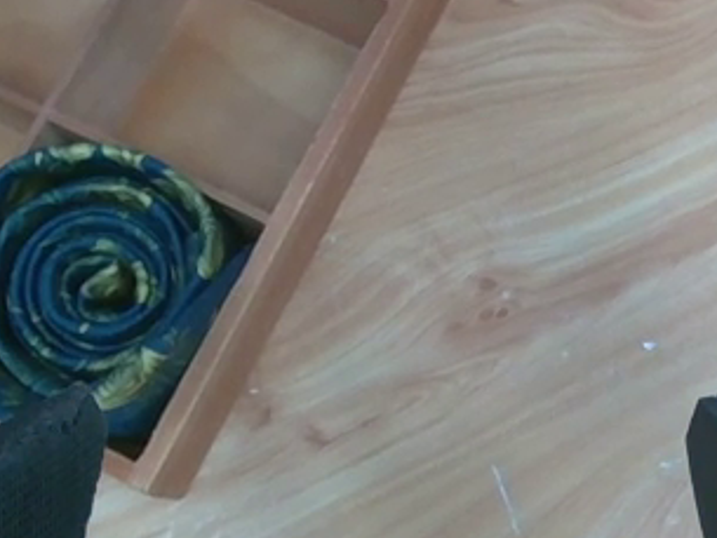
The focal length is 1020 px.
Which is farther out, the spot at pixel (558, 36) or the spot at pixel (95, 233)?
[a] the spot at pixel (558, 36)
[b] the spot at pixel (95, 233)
a
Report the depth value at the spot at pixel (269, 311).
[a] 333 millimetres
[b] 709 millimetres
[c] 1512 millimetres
a
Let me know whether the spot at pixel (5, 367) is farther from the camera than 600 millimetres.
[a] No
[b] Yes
a
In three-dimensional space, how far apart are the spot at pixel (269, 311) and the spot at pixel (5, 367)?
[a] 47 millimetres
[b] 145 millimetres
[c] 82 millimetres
c
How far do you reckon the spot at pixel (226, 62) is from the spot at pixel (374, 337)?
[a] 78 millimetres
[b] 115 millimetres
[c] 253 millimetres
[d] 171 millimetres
b
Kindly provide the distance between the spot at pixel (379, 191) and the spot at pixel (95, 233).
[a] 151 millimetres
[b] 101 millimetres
b
